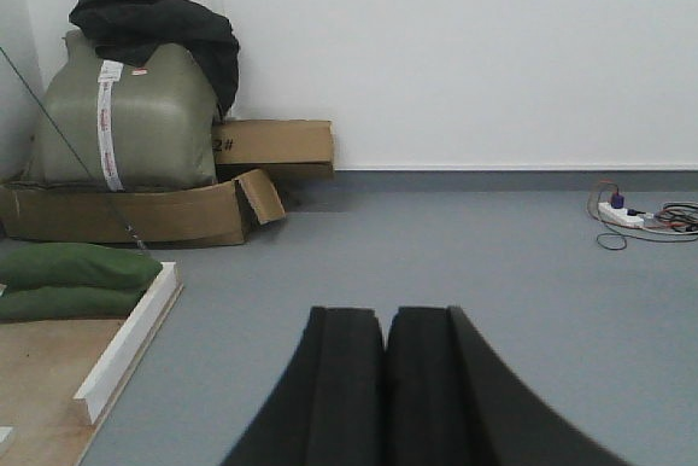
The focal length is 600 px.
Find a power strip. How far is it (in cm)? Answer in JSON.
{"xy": [615, 216], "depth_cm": 242.8}
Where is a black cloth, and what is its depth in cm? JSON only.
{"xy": [127, 17], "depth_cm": 217.0}
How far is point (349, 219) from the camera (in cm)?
245.0
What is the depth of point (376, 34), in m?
2.489
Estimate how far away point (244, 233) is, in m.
2.259
